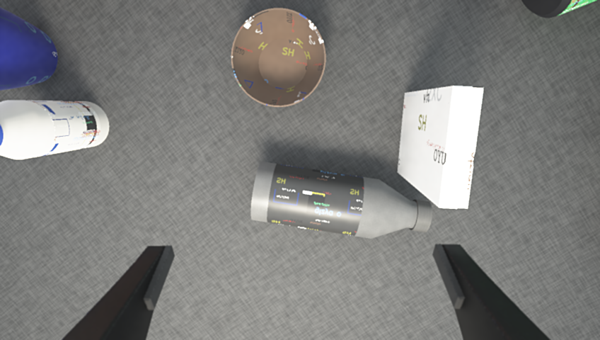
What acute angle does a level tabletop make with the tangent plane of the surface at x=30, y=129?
68°

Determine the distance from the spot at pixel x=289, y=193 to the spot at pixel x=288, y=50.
0.139 metres

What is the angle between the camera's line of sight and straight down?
11°

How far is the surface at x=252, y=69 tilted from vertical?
32°

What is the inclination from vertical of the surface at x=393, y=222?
62°

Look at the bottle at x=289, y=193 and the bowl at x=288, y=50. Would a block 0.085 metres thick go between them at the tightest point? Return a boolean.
False

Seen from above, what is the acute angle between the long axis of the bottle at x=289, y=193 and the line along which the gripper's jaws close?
9°

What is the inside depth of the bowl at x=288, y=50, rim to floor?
0.041 metres

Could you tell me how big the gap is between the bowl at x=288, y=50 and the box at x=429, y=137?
0.082 metres

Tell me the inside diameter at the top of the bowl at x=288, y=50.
0.080 metres

